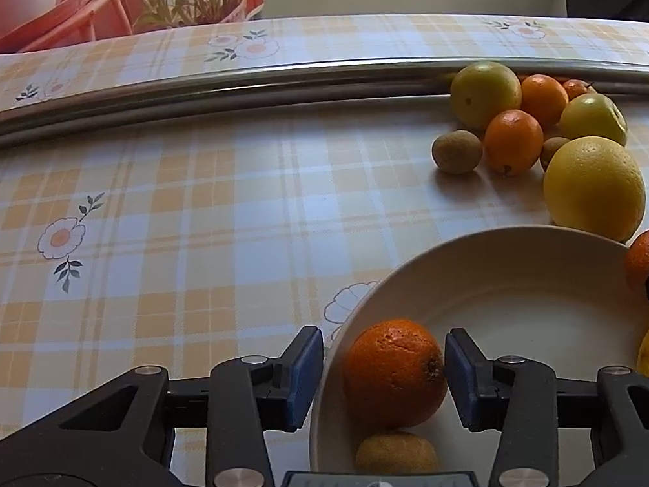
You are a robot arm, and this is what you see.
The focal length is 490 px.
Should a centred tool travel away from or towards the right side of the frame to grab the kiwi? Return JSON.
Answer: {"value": "towards"}
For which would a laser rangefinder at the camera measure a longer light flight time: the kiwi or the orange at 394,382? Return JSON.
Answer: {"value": "the kiwi"}
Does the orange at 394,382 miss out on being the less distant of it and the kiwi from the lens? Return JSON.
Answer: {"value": "no"}
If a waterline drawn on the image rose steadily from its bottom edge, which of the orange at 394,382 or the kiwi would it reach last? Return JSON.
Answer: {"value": "the kiwi"}
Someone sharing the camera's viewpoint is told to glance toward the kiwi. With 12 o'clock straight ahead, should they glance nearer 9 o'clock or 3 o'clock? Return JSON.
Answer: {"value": "3 o'clock"}
